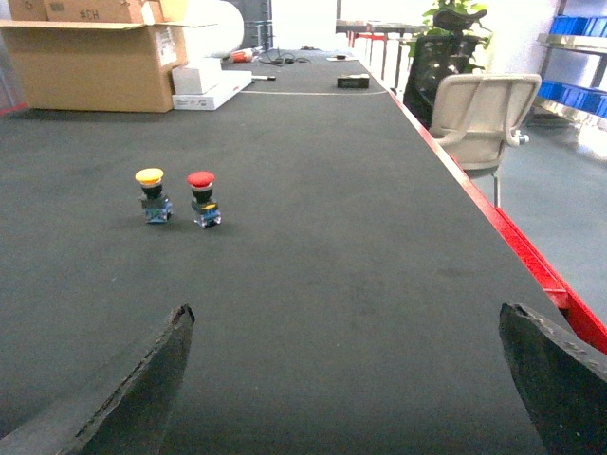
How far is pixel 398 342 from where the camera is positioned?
0.389m

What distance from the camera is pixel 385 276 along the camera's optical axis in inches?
19.00

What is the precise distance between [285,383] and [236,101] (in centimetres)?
119.7

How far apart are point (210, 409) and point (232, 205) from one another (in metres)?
0.380

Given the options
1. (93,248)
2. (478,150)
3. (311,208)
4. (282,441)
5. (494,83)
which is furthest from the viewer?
(478,150)

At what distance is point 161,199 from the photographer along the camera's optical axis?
1.890ft

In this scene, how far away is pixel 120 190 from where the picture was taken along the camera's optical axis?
702 millimetres

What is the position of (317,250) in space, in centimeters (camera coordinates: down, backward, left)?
(2.1, -53.2, -1.1)

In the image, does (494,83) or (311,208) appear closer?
(311,208)

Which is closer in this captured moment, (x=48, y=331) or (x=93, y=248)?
(x=48, y=331)

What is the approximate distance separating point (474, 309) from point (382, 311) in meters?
0.106

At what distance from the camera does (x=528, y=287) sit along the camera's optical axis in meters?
0.468

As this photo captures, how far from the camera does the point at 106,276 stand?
0.477m

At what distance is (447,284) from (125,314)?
37.7cm

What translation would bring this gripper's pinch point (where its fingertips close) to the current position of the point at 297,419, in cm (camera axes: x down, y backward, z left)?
(13.5, -22.7, 1.9)

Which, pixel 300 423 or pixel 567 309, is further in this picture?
pixel 567 309

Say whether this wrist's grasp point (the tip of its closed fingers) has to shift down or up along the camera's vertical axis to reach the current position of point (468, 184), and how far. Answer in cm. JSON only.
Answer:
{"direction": "up", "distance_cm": 12.4}

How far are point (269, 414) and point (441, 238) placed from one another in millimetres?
364

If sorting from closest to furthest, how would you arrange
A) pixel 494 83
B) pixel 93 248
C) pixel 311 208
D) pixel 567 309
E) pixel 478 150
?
1. pixel 567 309
2. pixel 93 248
3. pixel 311 208
4. pixel 494 83
5. pixel 478 150

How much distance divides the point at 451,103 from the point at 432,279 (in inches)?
53.11

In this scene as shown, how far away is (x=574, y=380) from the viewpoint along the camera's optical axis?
7.5 centimetres

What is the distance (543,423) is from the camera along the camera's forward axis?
0.086 m

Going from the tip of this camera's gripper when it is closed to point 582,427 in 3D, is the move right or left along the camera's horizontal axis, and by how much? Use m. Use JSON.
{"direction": "right", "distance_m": 0.045}

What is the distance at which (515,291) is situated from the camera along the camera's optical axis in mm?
460

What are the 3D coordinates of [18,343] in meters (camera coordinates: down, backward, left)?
(0.109, -0.385, 0.293)

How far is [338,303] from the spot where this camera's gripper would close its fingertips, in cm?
34.1

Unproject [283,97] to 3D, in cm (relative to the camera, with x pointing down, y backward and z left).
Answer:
(-52.1, -143.0, 9.7)
